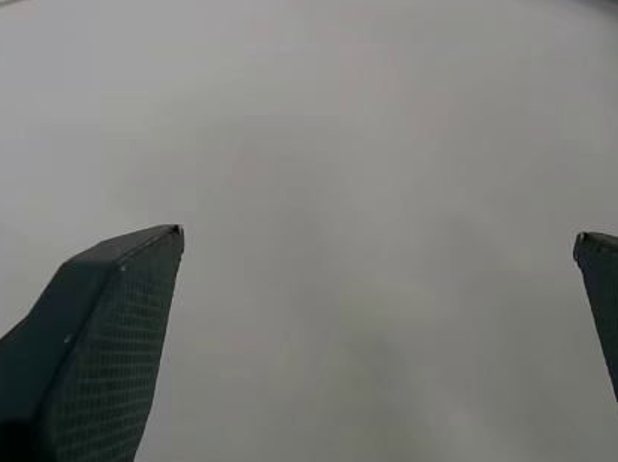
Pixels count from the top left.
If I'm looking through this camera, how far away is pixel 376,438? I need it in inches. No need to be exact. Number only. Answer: 5
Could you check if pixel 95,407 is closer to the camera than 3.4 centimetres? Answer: no
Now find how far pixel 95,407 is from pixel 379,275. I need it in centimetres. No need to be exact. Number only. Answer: 9
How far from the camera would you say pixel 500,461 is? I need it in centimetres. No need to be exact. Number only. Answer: 11
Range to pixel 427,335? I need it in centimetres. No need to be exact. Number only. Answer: 13
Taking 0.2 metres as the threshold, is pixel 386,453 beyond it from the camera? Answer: no
